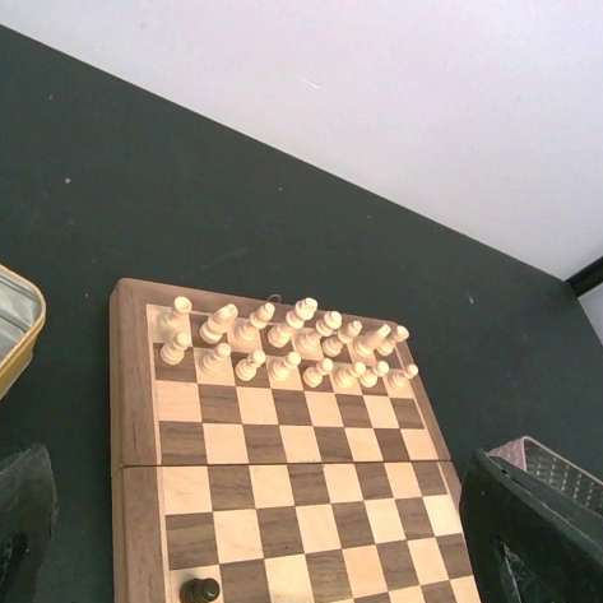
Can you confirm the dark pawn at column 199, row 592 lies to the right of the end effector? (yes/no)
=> No
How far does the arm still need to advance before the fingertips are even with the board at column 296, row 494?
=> 0.181 m ahead.
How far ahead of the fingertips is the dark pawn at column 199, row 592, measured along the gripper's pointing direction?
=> That'd be 0.096 m.
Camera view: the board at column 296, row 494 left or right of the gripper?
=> My answer: right.
